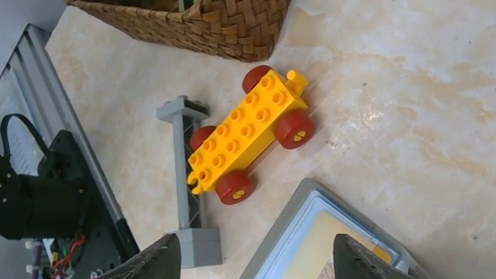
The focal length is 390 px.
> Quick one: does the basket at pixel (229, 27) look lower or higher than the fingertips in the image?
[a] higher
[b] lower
[a]
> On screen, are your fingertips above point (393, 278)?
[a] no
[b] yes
[b]
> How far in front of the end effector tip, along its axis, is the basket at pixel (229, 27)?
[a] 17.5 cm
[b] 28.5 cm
[a]
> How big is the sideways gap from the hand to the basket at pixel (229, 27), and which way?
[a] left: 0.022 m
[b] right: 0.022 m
[a]
